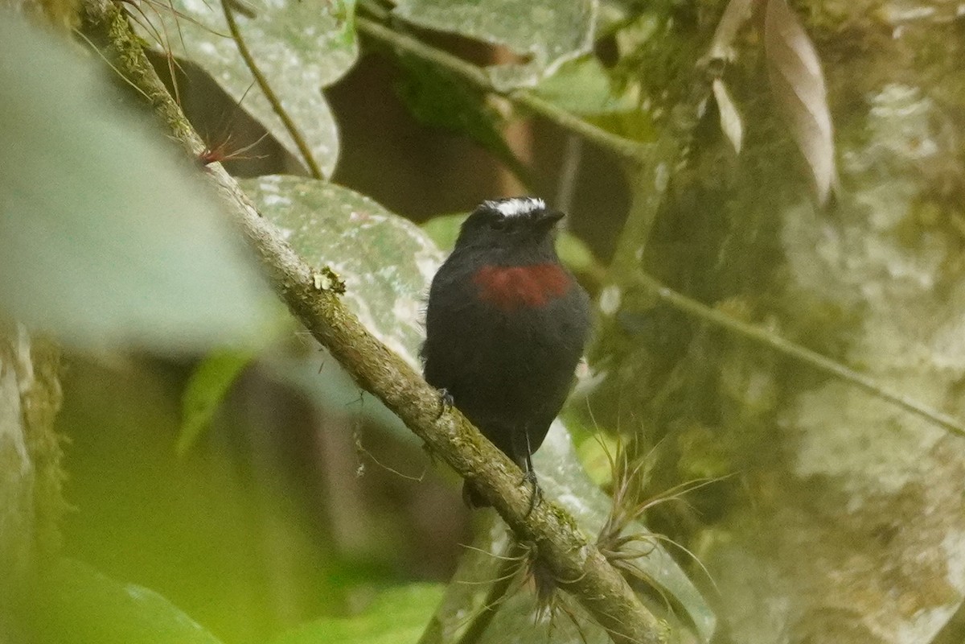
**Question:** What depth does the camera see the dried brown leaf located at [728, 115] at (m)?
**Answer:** The dried brown leaf located at [728, 115] sits about 0.550 meters away.

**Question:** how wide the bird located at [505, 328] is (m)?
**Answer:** That'd be about 0.054 meters.

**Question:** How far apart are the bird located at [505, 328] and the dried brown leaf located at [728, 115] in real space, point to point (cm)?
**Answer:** Approximately 11.1 centimeters.

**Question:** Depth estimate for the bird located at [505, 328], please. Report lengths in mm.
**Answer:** Depth: 522 millimeters.

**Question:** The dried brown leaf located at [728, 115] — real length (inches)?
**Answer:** Estimated 1.1 inches.

